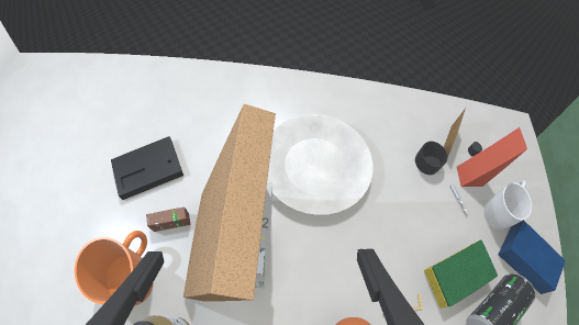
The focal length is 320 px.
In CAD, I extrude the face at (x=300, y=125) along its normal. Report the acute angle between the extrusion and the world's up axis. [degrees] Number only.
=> 26
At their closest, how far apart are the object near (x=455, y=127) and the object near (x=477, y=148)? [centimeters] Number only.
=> 3
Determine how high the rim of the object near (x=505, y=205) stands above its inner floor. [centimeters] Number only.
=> 6
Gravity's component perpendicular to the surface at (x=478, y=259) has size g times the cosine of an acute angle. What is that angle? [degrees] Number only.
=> 0
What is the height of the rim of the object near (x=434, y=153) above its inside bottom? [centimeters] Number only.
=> 3
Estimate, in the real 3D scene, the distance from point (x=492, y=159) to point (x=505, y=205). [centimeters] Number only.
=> 9
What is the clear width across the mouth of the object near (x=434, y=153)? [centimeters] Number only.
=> 5
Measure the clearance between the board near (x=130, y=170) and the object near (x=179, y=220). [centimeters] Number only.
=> 6
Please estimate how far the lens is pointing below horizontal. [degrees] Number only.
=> 62
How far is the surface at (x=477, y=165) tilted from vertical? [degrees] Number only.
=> 20
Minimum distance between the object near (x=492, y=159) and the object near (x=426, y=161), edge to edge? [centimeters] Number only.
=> 4
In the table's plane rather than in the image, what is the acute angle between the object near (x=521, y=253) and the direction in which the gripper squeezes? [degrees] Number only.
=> 46
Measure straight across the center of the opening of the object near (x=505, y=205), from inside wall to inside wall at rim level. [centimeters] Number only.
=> 7
